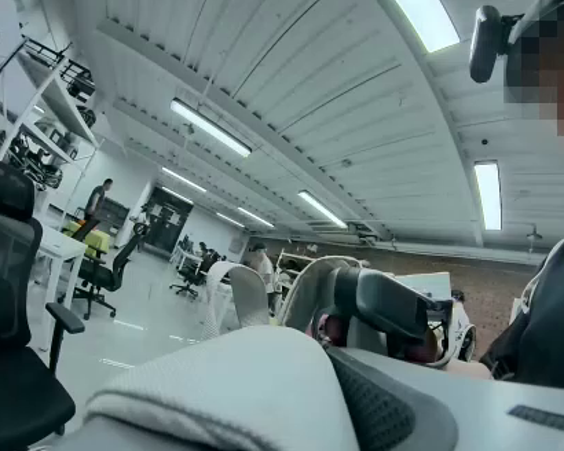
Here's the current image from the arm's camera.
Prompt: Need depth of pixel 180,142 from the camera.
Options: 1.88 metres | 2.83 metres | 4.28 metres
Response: 4.28 metres

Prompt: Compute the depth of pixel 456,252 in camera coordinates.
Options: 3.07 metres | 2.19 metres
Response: 3.07 metres

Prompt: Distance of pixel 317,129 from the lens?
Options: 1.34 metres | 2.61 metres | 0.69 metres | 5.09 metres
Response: 2.61 metres

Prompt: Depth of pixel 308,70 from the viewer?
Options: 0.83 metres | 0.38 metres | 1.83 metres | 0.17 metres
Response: 1.83 metres

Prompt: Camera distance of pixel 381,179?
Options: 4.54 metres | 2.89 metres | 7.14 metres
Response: 2.89 metres

